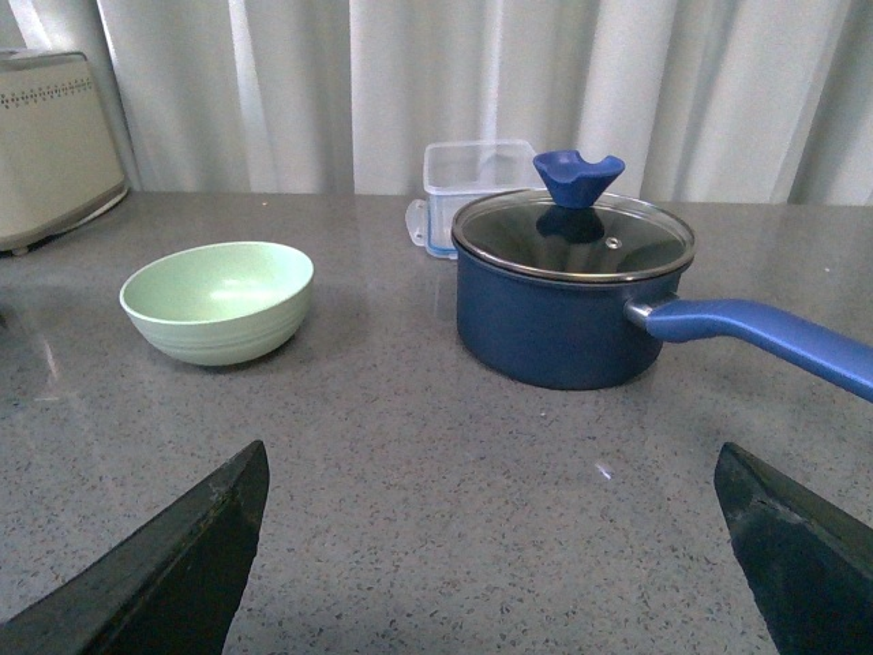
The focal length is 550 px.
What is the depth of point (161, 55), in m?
0.69
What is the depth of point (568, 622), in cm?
23.3
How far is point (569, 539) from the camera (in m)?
0.27
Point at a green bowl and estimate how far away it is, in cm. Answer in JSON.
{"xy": [220, 303], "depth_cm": 45.1}
